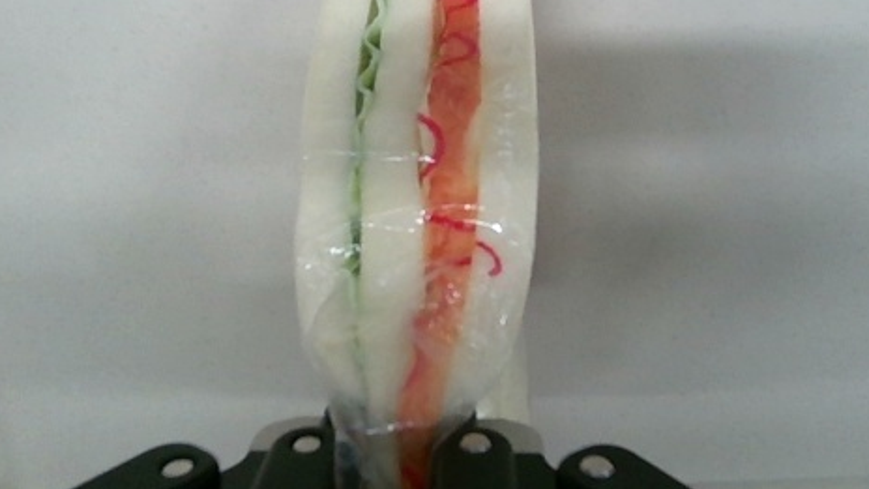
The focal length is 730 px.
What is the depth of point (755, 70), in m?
0.223
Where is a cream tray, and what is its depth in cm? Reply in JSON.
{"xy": [800, 34], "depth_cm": 22.0}
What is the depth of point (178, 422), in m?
0.258
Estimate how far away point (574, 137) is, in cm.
22.9
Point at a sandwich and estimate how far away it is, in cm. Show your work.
Pixel: (418, 203)
Edges: (294, 247), (533, 259)
Size in pixels = √((533 − 294)² + (259 − 247)²) = 239 px
Physical size ≈ 4.7 cm
Depth = focal length × physical size / size in pixels = 730 × 4.7 / 239 = 14.4 cm
